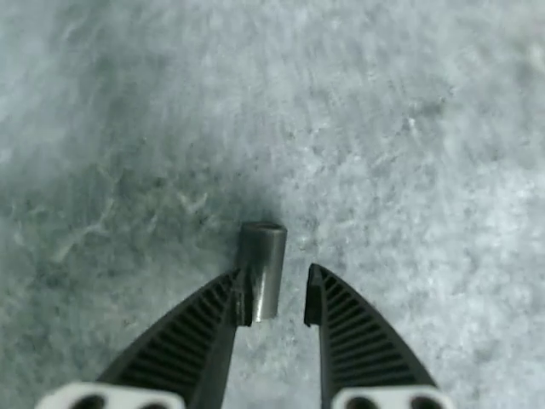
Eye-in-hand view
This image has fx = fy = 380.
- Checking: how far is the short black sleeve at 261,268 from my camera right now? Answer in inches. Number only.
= 5.4
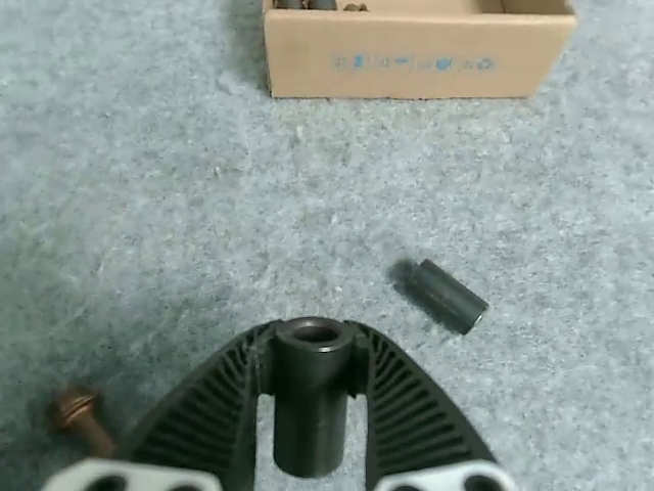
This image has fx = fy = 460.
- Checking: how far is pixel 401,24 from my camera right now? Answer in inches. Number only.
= 8.5
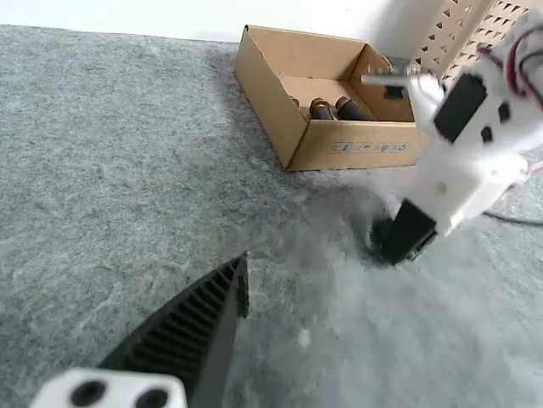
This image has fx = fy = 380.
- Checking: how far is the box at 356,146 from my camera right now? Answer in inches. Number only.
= 12.8
